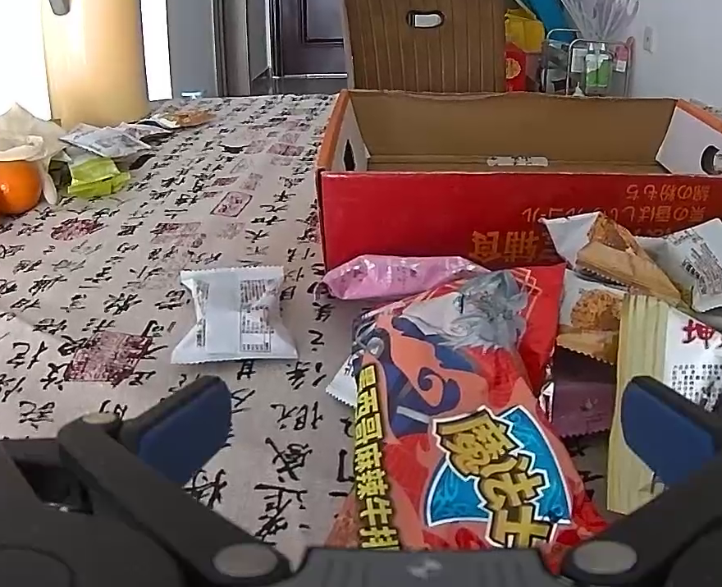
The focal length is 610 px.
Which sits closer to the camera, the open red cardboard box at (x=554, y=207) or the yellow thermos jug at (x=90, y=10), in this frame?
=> open red cardboard box
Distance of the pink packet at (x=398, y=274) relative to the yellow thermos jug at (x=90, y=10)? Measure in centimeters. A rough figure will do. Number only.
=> 59
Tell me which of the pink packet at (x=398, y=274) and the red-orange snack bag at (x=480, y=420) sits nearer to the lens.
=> red-orange snack bag
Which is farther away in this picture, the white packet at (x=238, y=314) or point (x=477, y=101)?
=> point (x=477, y=101)
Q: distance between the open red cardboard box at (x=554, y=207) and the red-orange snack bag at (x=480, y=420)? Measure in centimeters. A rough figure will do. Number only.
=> 17
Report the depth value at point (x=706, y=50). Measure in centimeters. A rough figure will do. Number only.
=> 144
